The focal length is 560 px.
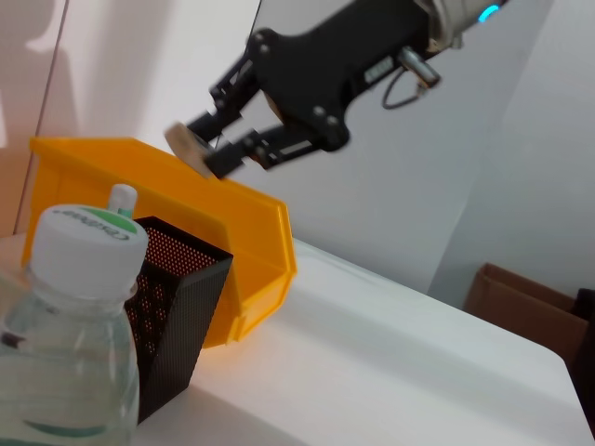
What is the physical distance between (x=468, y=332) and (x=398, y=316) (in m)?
0.10

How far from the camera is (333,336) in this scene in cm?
59.0

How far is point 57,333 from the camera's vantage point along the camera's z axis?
0.16 m

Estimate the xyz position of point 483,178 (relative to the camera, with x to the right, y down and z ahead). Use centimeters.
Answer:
(92.4, -22.5, 273.3)

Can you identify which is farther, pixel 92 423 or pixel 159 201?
pixel 159 201

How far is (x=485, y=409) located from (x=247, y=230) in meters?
0.29

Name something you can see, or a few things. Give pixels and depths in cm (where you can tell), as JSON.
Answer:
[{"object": "brown cardboard box", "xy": [522, 312], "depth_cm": 248.9}, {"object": "tan eraser", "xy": [188, 149]}, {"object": "green-and-white glue stick", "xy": [122, 197], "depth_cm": 32.6}]

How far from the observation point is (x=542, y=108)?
8.470ft

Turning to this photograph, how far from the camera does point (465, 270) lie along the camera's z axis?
9.283ft

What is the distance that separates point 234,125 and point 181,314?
0.61m

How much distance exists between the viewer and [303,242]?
910 millimetres

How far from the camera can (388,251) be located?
2.896ft

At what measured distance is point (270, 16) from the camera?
2.853 feet

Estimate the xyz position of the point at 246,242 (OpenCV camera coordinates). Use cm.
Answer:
(-4.3, 1.7, 54.7)

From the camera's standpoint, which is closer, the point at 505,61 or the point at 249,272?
the point at 249,272

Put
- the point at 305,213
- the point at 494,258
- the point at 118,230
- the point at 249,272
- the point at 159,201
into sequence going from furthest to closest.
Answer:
the point at 494,258
the point at 305,213
the point at 249,272
the point at 159,201
the point at 118,230

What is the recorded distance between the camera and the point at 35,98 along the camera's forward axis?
1.679 feet

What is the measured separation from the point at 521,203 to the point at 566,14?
84.7 centimetres
